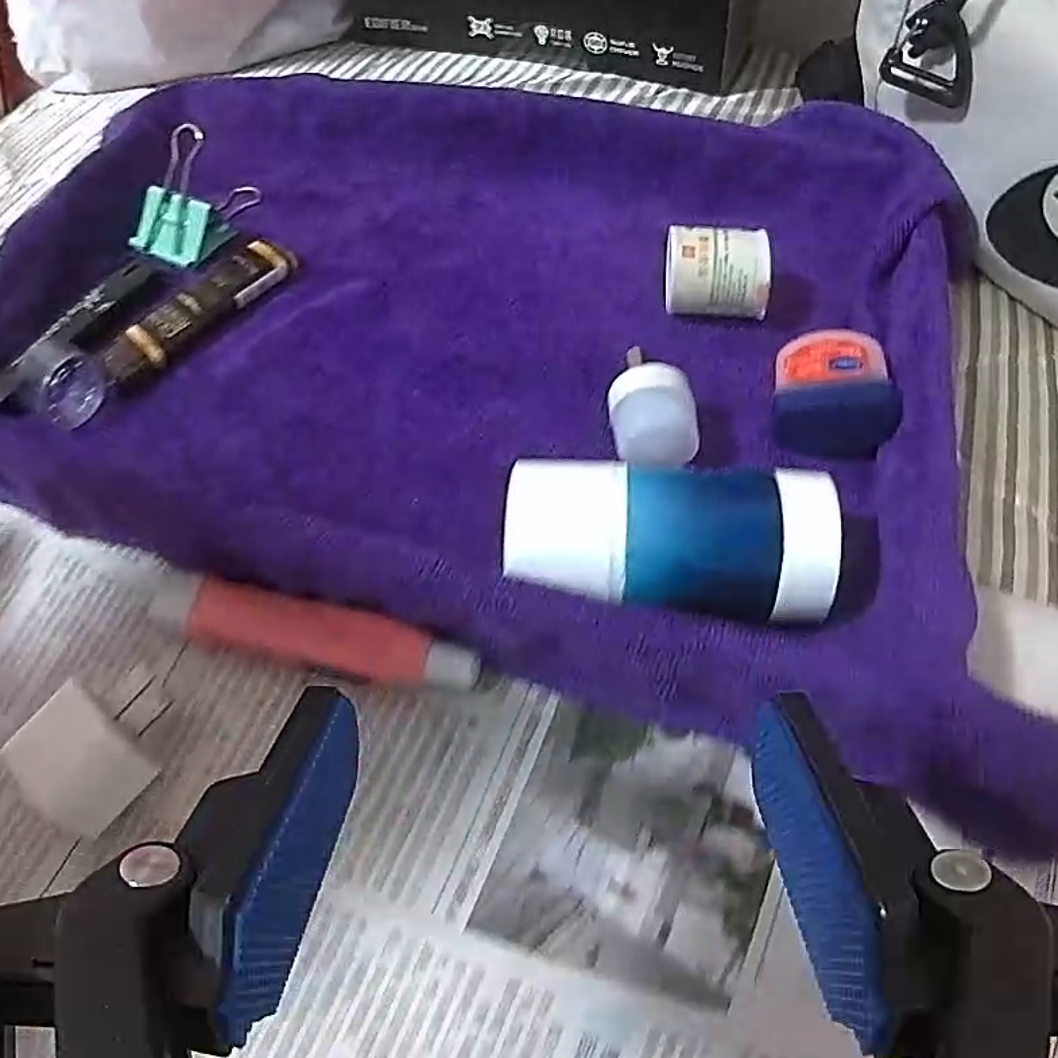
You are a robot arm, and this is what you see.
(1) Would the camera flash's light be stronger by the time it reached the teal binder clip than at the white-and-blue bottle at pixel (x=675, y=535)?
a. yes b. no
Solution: b
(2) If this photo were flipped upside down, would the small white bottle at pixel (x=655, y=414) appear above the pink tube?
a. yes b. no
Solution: b
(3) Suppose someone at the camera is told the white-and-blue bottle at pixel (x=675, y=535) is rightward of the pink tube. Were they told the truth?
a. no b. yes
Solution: b
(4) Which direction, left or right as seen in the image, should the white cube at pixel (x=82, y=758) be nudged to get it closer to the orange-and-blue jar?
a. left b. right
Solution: b
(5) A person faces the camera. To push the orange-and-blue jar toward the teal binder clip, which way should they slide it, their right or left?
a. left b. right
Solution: b
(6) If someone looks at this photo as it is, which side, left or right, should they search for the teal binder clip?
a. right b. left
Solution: b
